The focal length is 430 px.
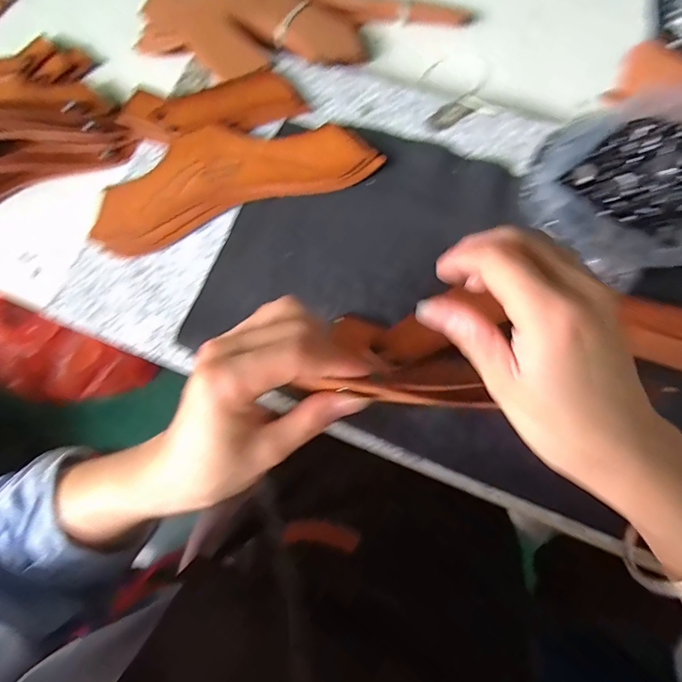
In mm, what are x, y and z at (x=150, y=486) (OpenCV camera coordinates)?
(-93, 71, 227)

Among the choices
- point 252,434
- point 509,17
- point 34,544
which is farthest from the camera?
point 509,17

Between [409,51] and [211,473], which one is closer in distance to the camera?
[211,473]

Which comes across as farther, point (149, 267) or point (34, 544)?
point (149, 267)

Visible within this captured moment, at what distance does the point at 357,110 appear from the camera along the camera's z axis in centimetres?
37.0

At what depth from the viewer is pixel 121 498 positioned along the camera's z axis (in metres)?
0.238

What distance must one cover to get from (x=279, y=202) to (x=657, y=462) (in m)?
0.305

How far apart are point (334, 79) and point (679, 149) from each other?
28.2 centimetres

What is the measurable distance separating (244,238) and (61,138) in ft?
0.711

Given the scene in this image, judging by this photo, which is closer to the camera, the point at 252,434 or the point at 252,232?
the point at 252,434

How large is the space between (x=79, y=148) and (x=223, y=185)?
16.5 centimetres

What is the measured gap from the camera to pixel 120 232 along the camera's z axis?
0.367 m

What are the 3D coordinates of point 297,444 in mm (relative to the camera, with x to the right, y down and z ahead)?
(-20, 49, 212)

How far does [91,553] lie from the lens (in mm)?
273

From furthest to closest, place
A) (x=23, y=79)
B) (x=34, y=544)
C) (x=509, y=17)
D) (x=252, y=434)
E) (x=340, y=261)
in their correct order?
(x=23, y=79), (x=509, y=17), (x=340, y=261), (x=34, y=544), (x=252, y=434)

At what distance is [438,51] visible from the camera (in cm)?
39.2

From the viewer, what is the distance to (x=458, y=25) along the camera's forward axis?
15.38 inches

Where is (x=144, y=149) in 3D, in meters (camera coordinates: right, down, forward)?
(-0.175, -0.173, 0.388)

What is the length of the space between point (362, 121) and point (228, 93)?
119mm

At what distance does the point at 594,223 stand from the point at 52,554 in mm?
374

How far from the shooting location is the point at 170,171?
1.205ft

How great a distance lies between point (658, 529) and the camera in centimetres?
17.5

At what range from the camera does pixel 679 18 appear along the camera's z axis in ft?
0.927
